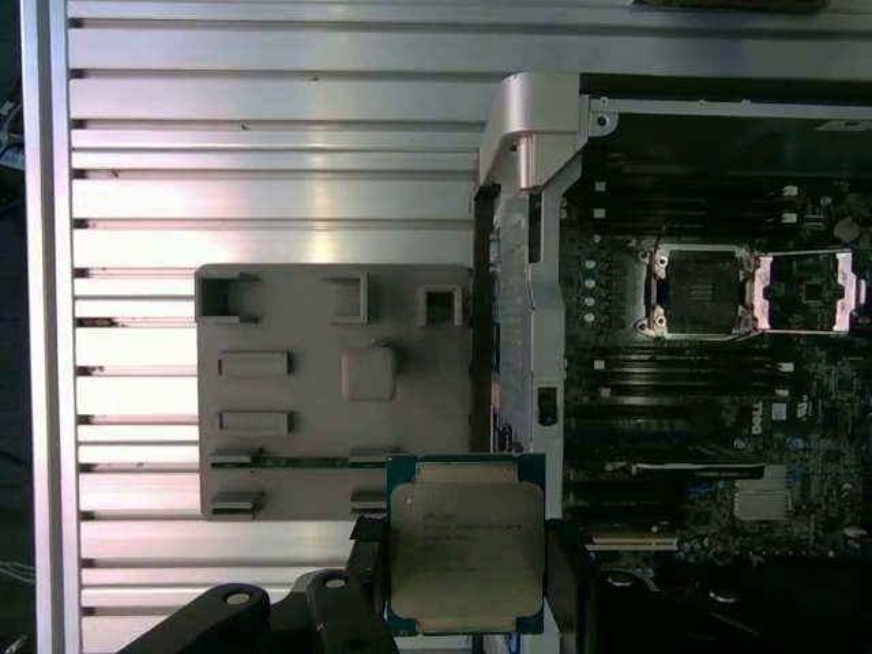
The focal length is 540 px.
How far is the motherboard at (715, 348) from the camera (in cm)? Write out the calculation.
True size: about 30.6 cm
Edge pixels: (715, 176), (715, 562)
Size in the image = 562 - 176 = 386 px
Depth = focal length * true size / size in the image = 540 * 30.6 / 386 = 42.8 cm
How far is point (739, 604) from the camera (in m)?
0.100
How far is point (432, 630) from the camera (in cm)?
14.6
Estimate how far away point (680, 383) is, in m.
0.424
